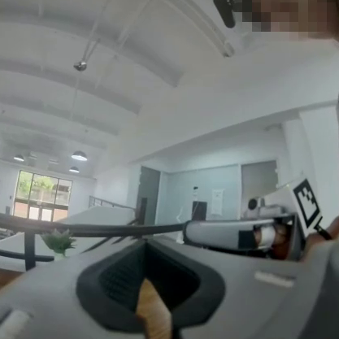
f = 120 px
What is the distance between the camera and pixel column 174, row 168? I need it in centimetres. about 477.7 cm
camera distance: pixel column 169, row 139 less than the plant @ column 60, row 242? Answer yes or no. no
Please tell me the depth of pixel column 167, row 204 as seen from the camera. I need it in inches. about 180.4 in
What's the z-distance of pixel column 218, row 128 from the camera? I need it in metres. about 1.638 m
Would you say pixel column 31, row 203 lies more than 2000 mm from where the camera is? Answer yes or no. yes
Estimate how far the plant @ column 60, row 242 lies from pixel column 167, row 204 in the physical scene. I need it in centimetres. about 436.3 cm
